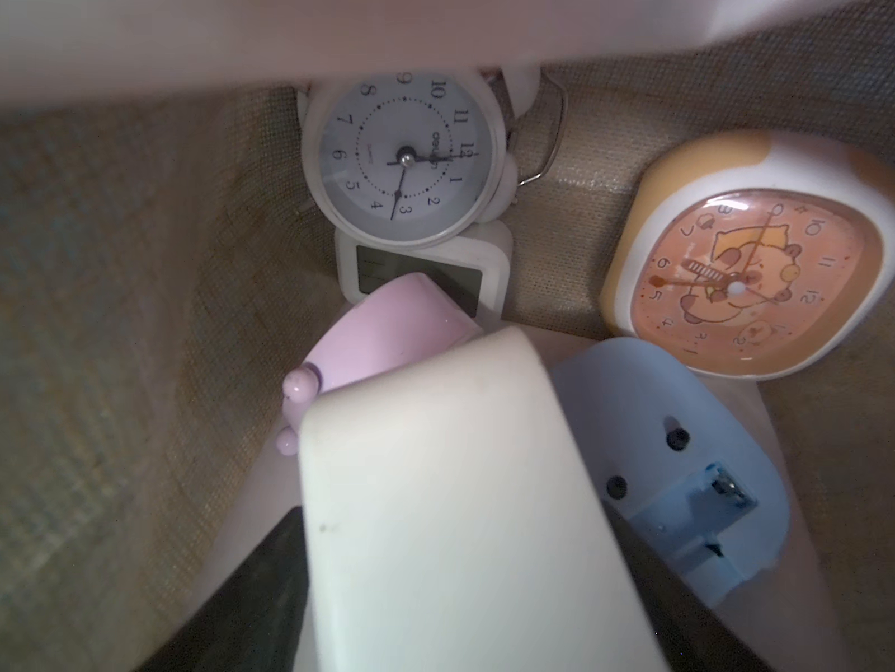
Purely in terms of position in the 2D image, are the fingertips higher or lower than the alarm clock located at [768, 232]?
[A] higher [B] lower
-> [B] lower
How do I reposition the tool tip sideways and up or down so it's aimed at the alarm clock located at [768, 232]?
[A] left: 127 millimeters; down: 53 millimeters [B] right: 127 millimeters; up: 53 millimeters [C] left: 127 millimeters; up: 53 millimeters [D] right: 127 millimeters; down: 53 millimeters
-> [B] right: 127 millimeters; up: 53 millimeters
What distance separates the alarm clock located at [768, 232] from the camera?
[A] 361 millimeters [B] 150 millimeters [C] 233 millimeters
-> [B] 150 millimeters
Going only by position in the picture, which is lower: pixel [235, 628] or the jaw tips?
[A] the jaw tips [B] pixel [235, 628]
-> [B] pixel [235, 628]
